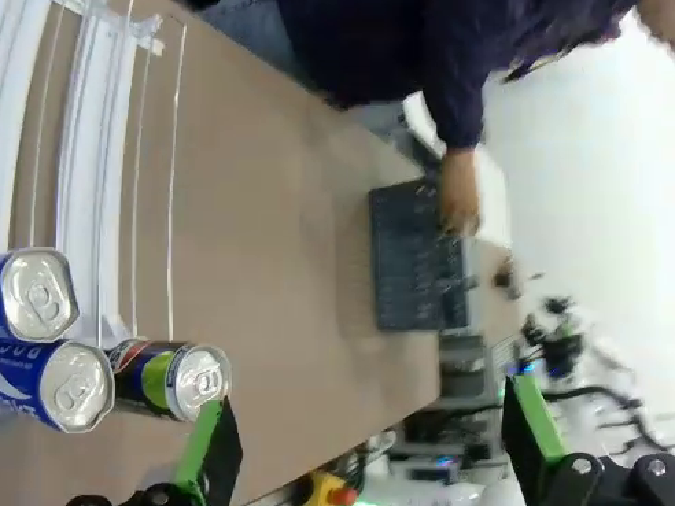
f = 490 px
true distance the surface at [295, 328] to the surface at [399, 78]: 46.4 centimeters
the surface at [633, 166] camera depth: 358.5 centimeters
the surface at [301, 166] depth: 75.3 centimeters
viewer distance to the surface at [399, 78]: 82.6 centimeters
measured depth of the surface at [356, 0]: 71.7 centimeters
estimated depth of the surface at [570, 354]: 102.5 centimeters
sensor-to-surface at [520, 501] distance: 80.9 centimeters
the surface at [295, 328] depth estimate: 68.5 centimeters
